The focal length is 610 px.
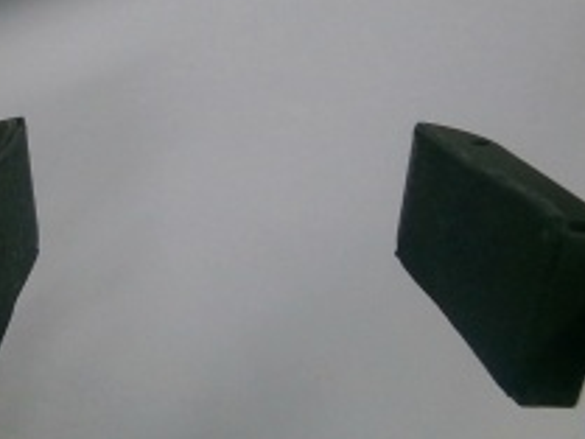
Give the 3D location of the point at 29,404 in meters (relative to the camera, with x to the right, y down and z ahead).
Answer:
(-0.067, 0.048, 0.150)

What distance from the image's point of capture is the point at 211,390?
176 millimetres

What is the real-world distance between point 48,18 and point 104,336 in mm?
103

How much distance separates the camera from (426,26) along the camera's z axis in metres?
0.269

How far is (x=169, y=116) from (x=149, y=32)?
1.27 inches

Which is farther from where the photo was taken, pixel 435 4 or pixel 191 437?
pixel 435 4

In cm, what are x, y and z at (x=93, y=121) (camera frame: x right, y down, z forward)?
(-6.2, -3.0, 18.1)

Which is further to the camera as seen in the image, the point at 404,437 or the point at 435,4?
the point at 435,4

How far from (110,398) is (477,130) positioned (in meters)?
0.181

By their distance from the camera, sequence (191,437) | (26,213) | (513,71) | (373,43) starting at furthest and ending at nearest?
(513,71), (373,43), (191,437), (26,213)

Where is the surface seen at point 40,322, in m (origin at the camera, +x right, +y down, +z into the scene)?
(-0.068, 0.028, 0.156)

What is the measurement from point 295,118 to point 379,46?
5.7cm

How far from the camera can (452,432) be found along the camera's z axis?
21.4cm

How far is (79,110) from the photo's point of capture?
0.180m

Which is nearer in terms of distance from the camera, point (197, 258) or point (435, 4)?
point (197, 258)

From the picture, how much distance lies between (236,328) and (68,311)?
5.1 centimetres

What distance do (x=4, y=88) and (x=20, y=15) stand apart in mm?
27

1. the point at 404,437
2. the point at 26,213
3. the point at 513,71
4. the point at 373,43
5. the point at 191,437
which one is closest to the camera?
the point at 26,213

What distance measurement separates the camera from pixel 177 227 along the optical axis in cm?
18.5

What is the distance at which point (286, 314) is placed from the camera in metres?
0.195

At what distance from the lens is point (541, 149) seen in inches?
11.00

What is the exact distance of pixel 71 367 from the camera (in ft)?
0.517

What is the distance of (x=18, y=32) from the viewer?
17.6 cm
